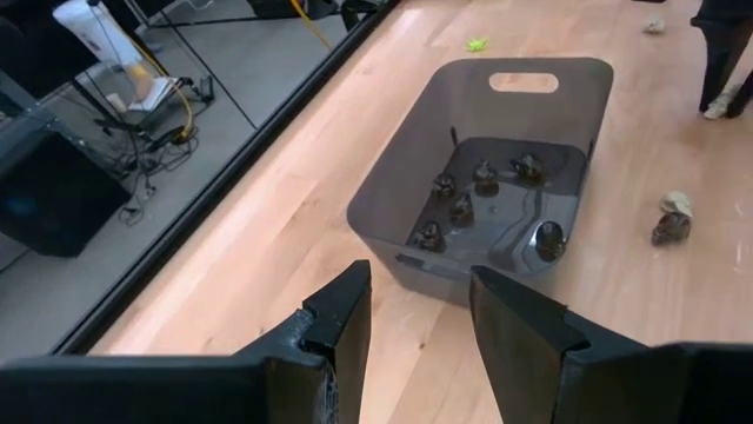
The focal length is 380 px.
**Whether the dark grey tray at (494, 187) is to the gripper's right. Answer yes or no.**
Yes.

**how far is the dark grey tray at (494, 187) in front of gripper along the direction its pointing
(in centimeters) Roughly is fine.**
23 cm.

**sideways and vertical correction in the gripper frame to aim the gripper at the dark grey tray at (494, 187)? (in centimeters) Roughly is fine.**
9 cm to the right, then 4 cm down.

